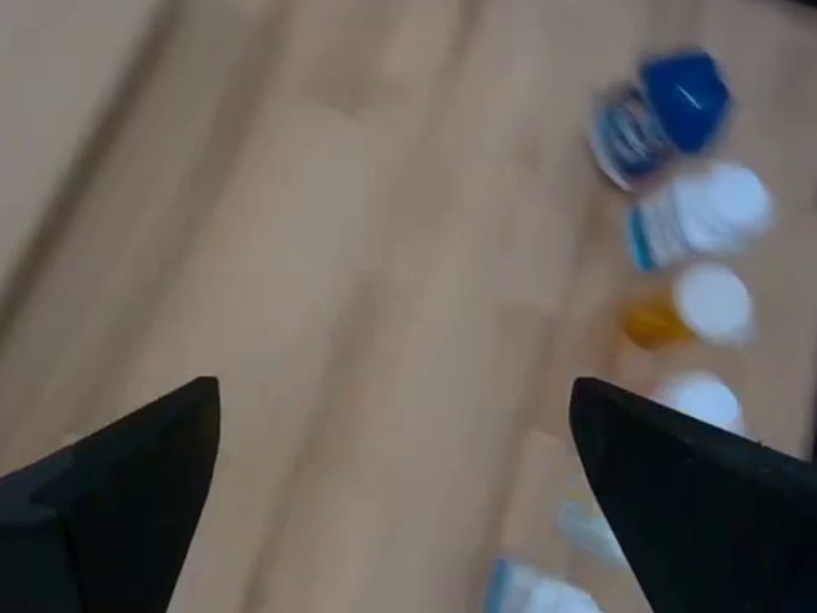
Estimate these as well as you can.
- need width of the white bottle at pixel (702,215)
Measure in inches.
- 2.1 in
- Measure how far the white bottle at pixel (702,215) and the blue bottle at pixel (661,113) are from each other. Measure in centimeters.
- 7.0 cm
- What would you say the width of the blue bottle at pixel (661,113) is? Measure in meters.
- 0.057 m
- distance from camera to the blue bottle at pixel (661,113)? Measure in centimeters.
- 34.7 cm
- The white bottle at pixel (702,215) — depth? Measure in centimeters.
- 33.6 cm
